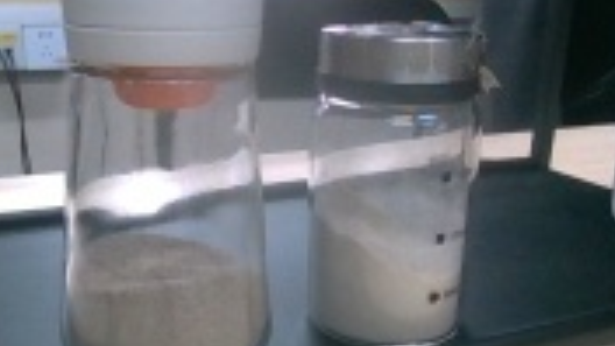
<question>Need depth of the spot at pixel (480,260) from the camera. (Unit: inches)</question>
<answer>15.6 in.</answer>
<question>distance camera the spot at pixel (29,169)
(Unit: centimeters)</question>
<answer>171.4 cm.</answer>
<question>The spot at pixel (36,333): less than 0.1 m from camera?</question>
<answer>No.</answer>
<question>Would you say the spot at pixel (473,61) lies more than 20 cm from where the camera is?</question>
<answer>Yes.</answer>
